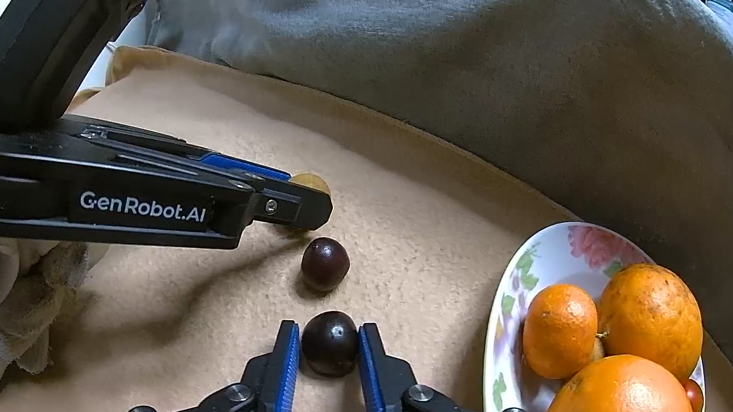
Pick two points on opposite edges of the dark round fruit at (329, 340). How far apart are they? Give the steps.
Actual size ≈ 2.5 cm
Edges: (329, 311), (329, 376)
Apparent size = 376 − 311 = 65 px
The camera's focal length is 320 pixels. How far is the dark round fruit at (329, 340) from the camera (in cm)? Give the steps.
Distance from the camera = focal length × actual size / apparent size = 320 × 2.5 / 65 = 12.3 cm
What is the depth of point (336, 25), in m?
0.160
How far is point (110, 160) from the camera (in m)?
0.062
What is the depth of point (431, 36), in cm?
13.3
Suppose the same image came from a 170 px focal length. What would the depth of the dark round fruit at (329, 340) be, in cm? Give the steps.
Distance from the camera = focal length × actual size / apparent size = 170 × 2.5 / 65 = 6.5 cm
